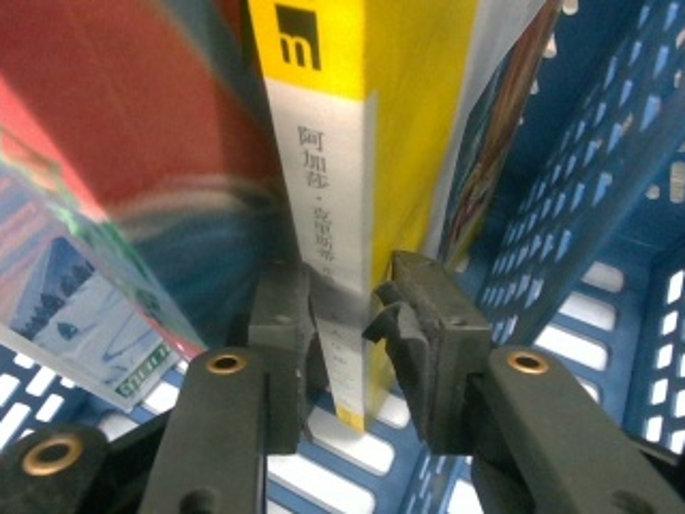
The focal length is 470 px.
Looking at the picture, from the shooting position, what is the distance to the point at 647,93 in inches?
4.44

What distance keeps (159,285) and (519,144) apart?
8.63 inches

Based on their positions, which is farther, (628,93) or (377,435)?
(377,435)

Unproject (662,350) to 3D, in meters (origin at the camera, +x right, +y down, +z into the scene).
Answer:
(0.150, 0.044, 0.231)

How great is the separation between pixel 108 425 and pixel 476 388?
0.219 meters

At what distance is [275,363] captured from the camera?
73 millimetres

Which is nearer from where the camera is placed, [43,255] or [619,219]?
[619,219]

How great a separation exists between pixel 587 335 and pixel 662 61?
175 mm

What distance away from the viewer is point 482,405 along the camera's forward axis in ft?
0.235

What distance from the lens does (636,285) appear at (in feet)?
0.882

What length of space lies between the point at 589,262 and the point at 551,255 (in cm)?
3.5

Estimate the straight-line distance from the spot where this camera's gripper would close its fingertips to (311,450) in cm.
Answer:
14.5

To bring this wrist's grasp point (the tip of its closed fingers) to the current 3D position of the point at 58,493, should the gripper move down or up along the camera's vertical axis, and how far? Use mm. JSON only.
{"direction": "down", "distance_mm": 19}

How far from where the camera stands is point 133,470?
0.061 meters

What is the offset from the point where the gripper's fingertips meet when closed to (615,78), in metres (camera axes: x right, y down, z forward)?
(0.085, -0.063, 0.039)

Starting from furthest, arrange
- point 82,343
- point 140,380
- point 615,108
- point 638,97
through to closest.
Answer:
point 140,380 → point 82,343 → point 615,108 → point 638,97

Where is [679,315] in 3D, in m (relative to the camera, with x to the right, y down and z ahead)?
(0.155, 0.027, 0.226)

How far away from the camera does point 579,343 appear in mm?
256

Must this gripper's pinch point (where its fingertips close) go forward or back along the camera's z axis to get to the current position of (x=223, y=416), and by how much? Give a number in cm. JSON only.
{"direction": "back", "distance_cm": 5.5}

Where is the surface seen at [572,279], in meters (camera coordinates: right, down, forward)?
(0.052, 0.005, 0.109)

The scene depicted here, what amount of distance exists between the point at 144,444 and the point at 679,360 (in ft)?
0.751

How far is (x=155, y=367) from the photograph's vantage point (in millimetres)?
226

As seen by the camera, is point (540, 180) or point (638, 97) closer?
point (638, 97)

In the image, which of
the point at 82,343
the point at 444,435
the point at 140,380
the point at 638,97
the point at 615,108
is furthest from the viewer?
the point at 140,380

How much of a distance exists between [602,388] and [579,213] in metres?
0.153

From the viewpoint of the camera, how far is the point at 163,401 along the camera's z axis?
0.772ft

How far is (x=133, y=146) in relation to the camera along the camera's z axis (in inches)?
1.83
